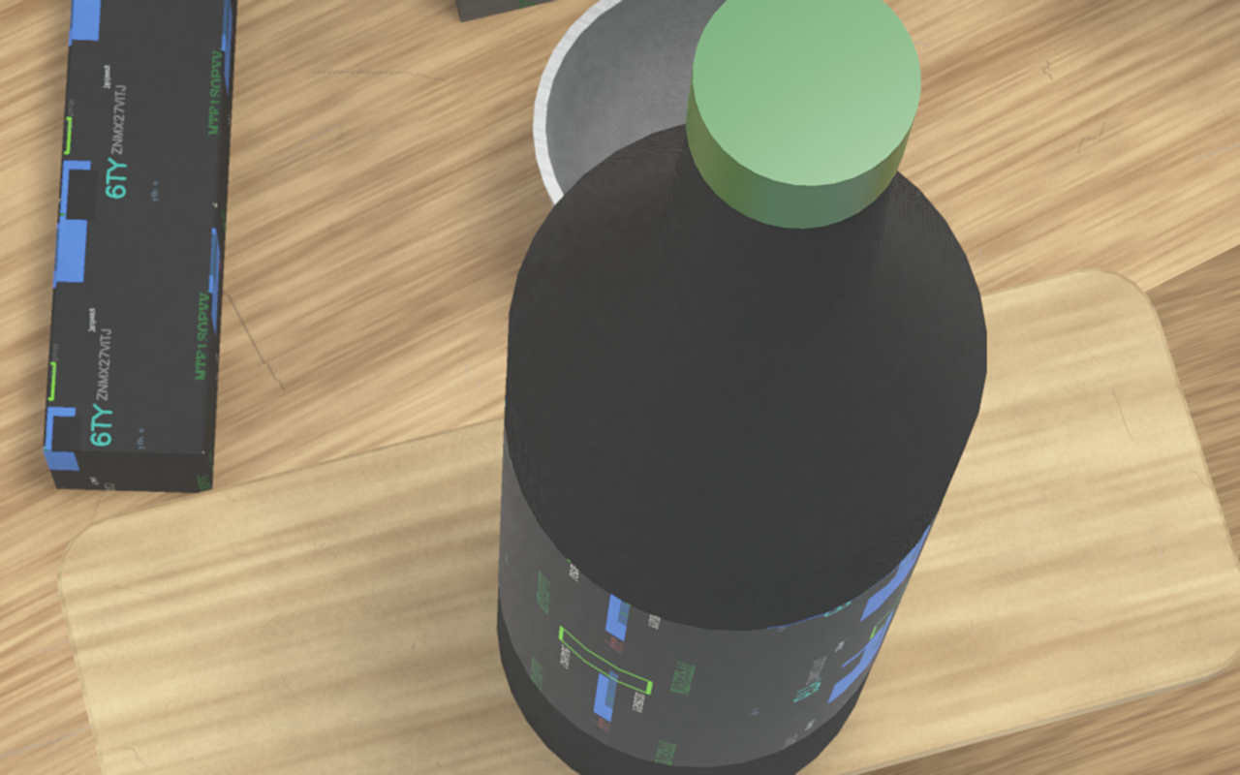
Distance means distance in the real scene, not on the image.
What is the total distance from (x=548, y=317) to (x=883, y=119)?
0.109 m

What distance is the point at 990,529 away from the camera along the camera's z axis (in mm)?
835

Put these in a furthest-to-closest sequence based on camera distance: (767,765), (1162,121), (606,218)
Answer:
(1162,121)
(767,765)
(606,218)

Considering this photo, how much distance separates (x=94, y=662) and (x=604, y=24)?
0.272m

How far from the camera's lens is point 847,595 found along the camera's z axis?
26.34 inches

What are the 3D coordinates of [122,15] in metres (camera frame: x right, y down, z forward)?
(-0.130, -0.097, 1.075)

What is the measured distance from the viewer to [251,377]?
1089 mm

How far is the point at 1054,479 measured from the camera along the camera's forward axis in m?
0.839

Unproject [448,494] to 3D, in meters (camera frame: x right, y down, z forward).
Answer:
(-0.035, 0.022, 0.833)

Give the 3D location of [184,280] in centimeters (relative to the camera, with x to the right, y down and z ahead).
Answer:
(-11.2, -2.7, 105.5)

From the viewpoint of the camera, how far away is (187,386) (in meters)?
1.046

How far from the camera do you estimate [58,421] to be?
1.042m

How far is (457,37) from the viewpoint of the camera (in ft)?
3.671

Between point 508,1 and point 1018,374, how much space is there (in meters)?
0.308

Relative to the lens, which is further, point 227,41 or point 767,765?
point 227,41

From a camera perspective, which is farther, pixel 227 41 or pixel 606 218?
pixel 227 41

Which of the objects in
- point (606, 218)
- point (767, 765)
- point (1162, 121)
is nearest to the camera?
point (606, 218)

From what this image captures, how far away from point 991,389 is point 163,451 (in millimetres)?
276

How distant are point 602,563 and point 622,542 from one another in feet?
0.063

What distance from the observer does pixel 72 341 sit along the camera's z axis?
1049 millimetres

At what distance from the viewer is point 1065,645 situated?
32.62 inches

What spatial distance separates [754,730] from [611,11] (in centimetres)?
31.5
